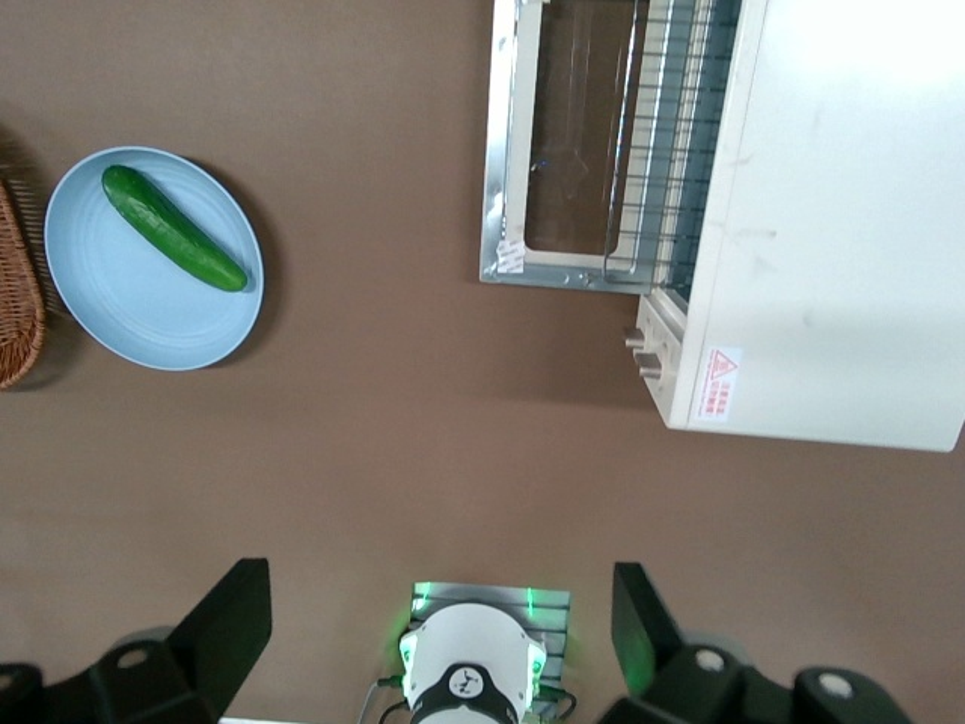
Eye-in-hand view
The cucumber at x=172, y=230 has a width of four centimetres.
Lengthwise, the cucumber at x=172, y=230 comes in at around sixteen centimetres.
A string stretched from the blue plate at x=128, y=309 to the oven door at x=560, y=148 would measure forty-eight centimetres.
